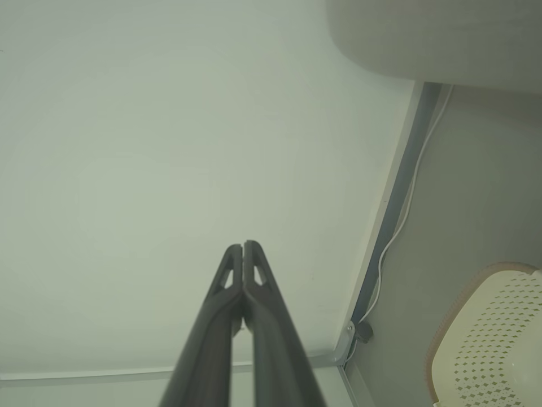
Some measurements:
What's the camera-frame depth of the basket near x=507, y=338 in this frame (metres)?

0.465

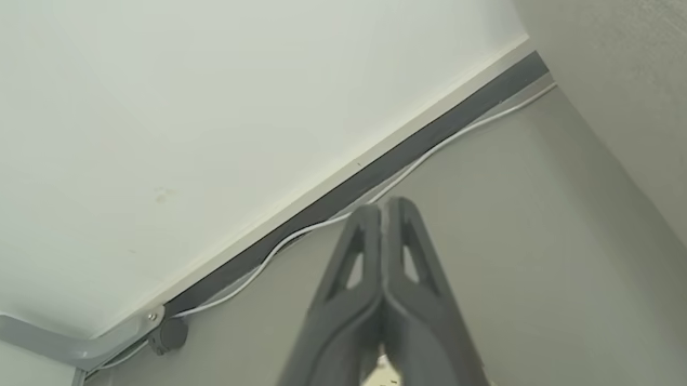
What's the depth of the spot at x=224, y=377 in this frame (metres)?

0.866

